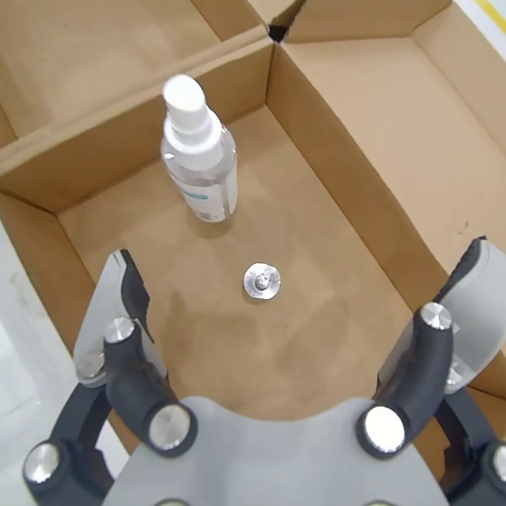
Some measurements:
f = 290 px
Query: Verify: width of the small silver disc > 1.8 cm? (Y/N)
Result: Y
